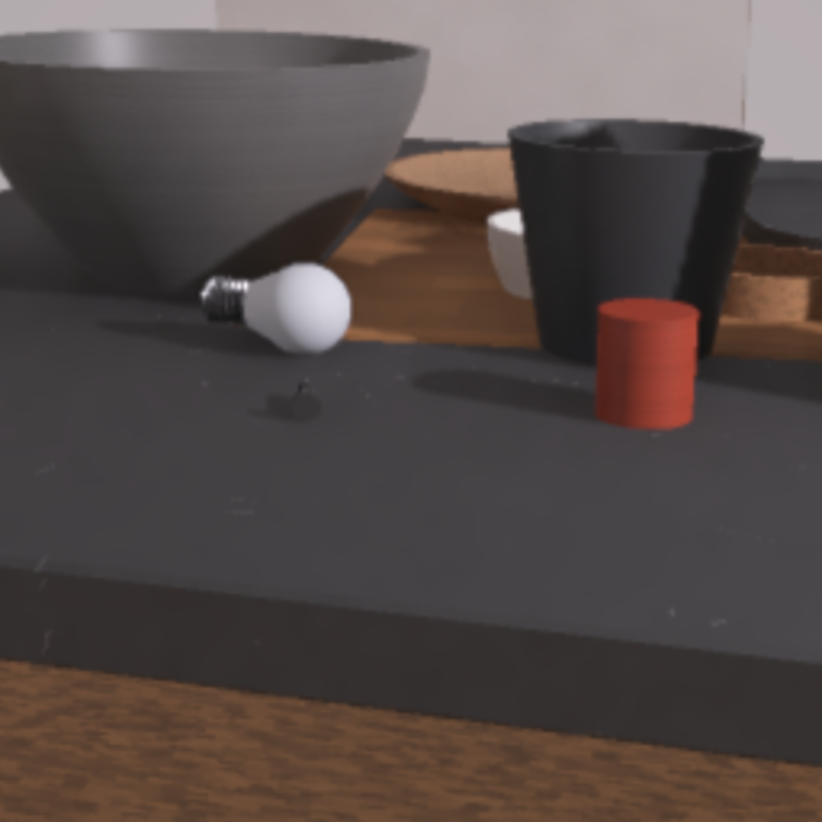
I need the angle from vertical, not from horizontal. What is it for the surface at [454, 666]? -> approx. 0°
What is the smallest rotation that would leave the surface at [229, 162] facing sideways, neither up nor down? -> approx. 26°
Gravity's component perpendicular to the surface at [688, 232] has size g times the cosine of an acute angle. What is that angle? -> approx. 80°
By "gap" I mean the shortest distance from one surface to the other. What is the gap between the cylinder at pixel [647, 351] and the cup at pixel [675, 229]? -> approx. 3.0 cm
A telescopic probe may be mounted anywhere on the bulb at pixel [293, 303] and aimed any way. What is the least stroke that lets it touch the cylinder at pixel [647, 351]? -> approx. 10.2 cm
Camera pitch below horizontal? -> approx. 16°
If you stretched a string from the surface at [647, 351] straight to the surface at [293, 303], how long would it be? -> approx. 13.4 cm
